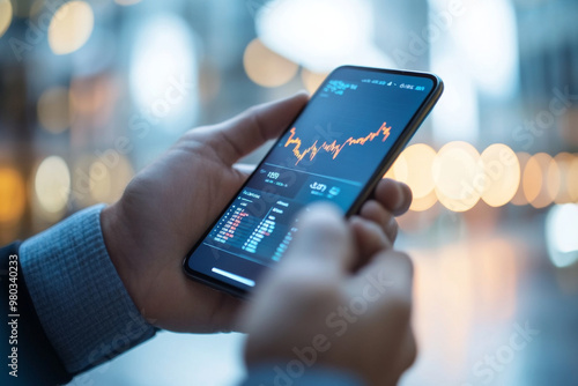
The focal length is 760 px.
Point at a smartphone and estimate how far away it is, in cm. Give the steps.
Position in the image: (313, 170)
Edge pixels: (200, 281), (427, 73)
Span in pixels = √((427 − 200)² + (281 − 73)²) = 308 px
True span ≈ 14.5 cm
Distance = focal length × true span ÷ span in pixels = 760 × 14.5 ÷ 308 = 35.8 cm
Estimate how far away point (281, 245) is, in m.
0.34
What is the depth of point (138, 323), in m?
0.36
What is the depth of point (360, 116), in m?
0.37
